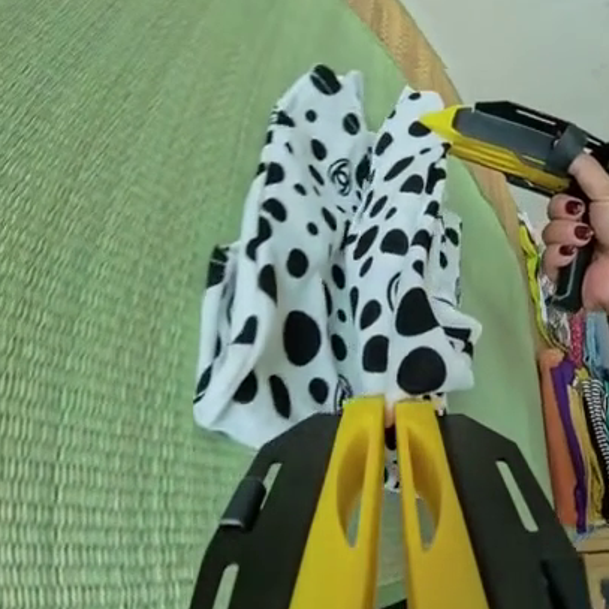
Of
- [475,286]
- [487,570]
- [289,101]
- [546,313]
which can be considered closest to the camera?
[487,570]

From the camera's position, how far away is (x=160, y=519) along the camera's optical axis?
0.625 ft

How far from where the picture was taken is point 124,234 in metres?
0.243

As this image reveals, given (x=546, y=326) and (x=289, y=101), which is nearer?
(x=289, y=101)

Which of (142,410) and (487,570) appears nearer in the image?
(487,570)

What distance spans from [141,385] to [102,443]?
0.038m

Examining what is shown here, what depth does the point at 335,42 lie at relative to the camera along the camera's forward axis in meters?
0.566

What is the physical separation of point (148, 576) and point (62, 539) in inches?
1.85

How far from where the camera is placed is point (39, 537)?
0.147 m

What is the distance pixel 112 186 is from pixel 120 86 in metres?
0.086

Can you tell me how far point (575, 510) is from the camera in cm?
79.6

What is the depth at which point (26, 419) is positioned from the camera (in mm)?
166

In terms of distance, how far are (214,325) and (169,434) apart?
72mm

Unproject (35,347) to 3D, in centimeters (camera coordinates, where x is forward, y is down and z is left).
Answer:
(18.3, 1.3, 12.8)

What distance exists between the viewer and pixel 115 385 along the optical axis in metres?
0.206

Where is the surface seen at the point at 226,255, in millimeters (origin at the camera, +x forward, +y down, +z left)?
(289, -34, 52)

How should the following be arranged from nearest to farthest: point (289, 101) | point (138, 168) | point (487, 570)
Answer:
point (487, 570) < point (138, 168) < point (289, 101)

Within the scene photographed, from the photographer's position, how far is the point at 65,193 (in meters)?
0.221

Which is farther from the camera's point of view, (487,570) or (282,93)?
(282,93)

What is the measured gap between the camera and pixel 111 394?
202mm

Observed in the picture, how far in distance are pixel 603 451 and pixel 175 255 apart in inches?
42.56

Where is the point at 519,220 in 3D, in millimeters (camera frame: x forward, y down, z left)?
(1264, -304, -679)

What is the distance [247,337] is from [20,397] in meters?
0.127
